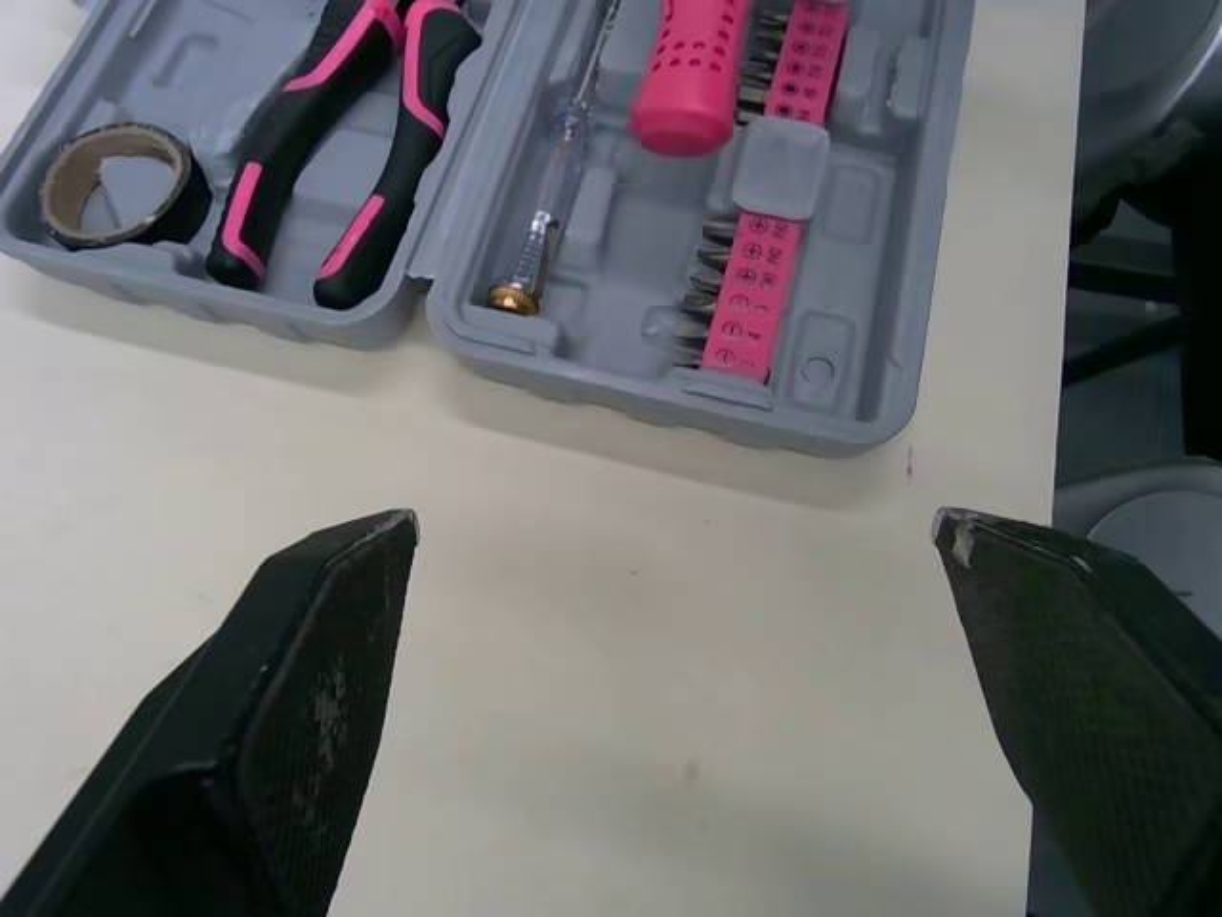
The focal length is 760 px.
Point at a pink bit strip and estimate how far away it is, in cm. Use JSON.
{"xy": [333, 58], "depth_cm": 20.7}
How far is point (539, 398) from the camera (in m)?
0.193
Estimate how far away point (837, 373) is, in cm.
18.8
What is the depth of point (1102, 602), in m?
0.069
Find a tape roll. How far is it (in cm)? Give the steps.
Pixel: (73, 176)
Opposite edges: (41, 191), (205, 178)
Size in the image = sqrt((205 - 41)**2 + (191 - 178)**2) = 165 px
Physical size ~ 4.2 cm
Depth = focal length * physical size / size in the image = 760 * 4.2 / 165 = 19.3 cm
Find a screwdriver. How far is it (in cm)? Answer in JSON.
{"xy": [516, 295], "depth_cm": 18.6}
